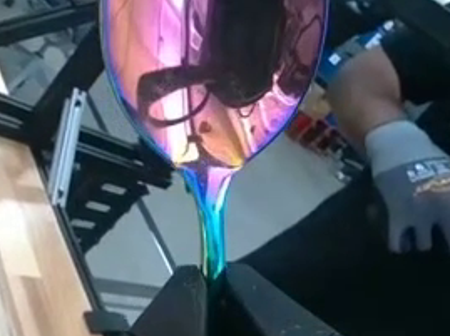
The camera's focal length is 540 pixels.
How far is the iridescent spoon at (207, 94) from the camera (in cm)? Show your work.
Physical size ≈ 3.6 cm
Endpoints: (119, 94), (303, 94)
Apparent size = 303 - 119 = 184 px
Depth = focal length · physical size / apparent size = 540 · 3.6 / 184 = 10.6 cm
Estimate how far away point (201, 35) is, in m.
0.102
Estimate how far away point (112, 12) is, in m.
0.101
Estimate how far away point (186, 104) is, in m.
0.104
